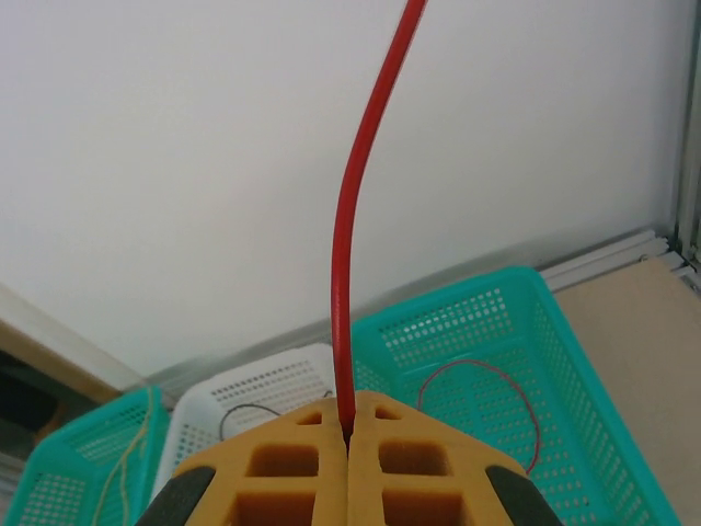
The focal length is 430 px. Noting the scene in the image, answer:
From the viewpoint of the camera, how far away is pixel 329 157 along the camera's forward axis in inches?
20.49

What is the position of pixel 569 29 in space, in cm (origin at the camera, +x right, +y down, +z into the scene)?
(23.2, -24.2, 44.8)

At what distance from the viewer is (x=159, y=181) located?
52.5cm

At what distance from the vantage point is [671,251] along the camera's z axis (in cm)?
59.2

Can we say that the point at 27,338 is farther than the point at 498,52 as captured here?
Yes

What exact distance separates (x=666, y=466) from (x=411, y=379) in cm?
29.3

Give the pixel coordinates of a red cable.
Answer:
(344, 252)

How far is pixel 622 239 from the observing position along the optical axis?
658mm

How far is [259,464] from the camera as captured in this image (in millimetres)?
70

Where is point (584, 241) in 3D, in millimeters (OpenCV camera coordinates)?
(368, -29, 668)

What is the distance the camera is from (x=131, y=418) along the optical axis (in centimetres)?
69.1

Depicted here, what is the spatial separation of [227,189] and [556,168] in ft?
1.406

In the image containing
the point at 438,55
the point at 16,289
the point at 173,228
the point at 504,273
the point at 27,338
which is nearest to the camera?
the point at 438,55

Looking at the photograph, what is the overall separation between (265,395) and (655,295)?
0.544m

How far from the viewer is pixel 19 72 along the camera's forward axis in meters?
0.432

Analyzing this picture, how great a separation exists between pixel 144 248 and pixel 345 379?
585 mm

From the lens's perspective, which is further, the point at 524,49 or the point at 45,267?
the point at 45,267

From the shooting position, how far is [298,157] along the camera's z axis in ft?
1.696
